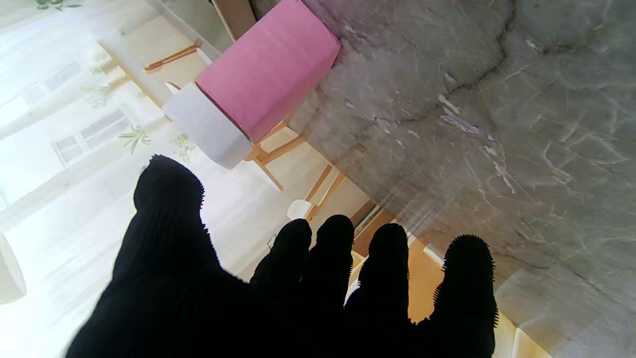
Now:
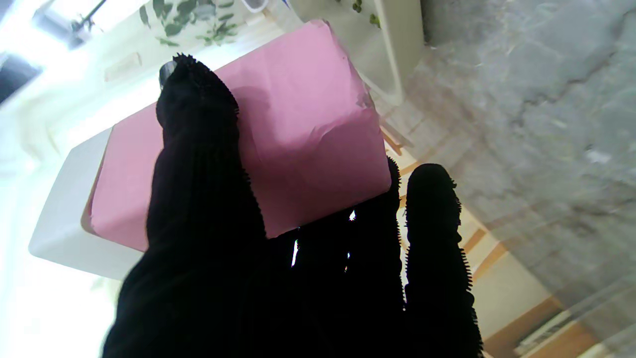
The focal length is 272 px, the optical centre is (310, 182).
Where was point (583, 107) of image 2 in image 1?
[335, 80]
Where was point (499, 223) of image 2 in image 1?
[338, 160]
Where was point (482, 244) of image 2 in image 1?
[331, 175]
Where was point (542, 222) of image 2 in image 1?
[349, 149]
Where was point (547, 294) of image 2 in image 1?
[368, 198]
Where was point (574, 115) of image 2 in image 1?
[335, 85]
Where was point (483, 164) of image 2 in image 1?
[315, 117]
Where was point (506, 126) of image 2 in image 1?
[315, 91]
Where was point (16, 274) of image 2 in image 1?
out of view
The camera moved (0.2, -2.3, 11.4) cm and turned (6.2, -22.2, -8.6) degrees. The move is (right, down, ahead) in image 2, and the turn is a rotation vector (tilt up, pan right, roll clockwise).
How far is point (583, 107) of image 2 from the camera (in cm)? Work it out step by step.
In image 1: (335, 80)
Lens distortion: small
Corrected for the turn = (335, 80) rotated by (-6.2, 22.2, 8.6) degrees = (463, 115)
Parallax in x = 463 − 583 = -120 px
Pixels from centre = 463 − 310 = 153 px
Depth = (focal length × move right − pixels from centre × move ahead) / parallax = (272 × 0.2 − 153 × 11.4) / (-120) = (54.4 − 1744.2) / (-120) = -1689.8 / (-120) = 14.1 cm
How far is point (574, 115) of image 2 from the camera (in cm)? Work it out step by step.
In image 1: (335, 85)
Lens distortion: small
Corrected for the turn = (335, 85) rotated by (-6.2, 22.2, 8.6) degrees = (462, 121)
Parallax in x = 462 − 574 = -112 px
Pixels from centre = 462 − 310 = 152 px
Depth = (focal length × move right − pixels from centre × move ahead) / parallax = (272 × 0.2 − 152 × 11.4) / (-112) = (54.4 − 1732.8) / (-112) = -1678.4 / (-112) = 15.0 cm
